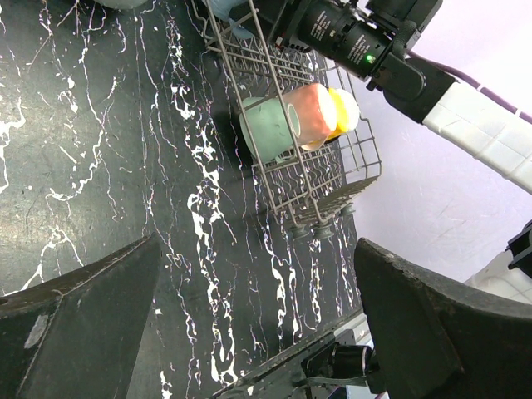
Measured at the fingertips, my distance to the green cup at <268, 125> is 30.2 centimeters.
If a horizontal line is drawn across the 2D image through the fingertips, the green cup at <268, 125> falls above it.
